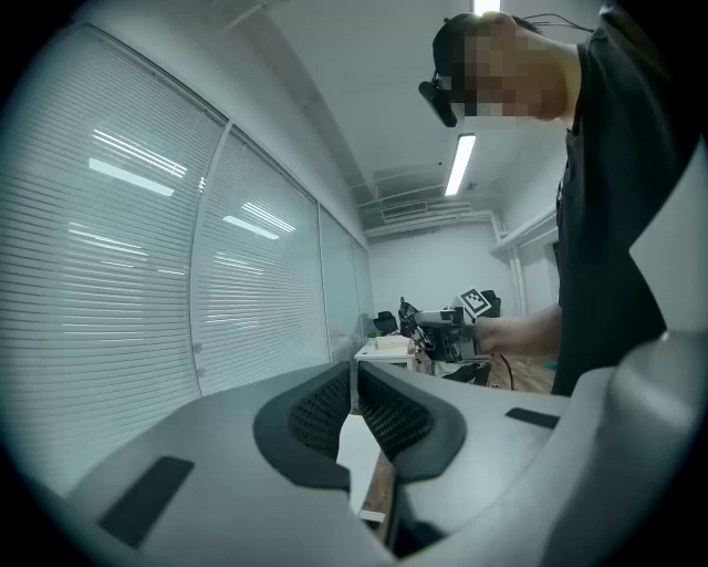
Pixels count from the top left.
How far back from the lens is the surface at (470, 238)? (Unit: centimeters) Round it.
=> 359 centimeters.
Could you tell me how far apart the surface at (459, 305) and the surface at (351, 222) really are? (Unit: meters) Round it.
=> 2.85 meters.
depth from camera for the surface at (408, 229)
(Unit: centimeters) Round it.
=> 378 centimeters.
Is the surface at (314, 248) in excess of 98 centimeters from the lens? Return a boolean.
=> True
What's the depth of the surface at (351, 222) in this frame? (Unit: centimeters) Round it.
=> 292 centimeters.
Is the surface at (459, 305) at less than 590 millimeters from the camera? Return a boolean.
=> True
